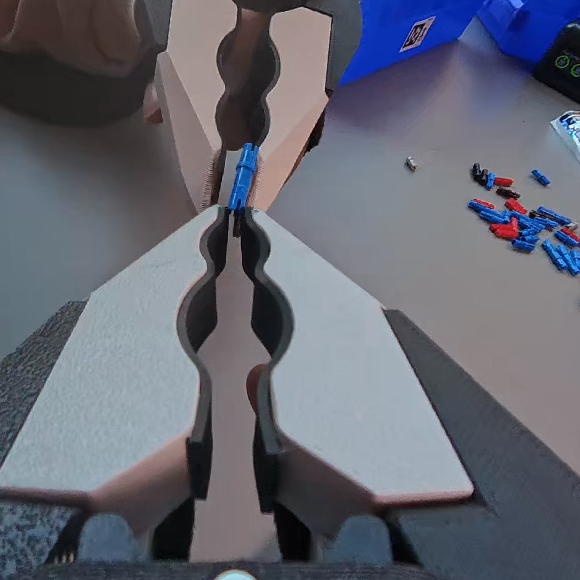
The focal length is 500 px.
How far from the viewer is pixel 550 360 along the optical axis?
29.7cm

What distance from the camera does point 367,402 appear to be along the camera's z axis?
79mm

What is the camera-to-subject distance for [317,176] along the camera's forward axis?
13.44 inches

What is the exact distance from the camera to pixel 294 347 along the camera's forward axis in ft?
0.29

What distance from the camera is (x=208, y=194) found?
0.16 m

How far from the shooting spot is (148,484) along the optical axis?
0.07 metres

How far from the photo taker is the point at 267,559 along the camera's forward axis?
0.624ft
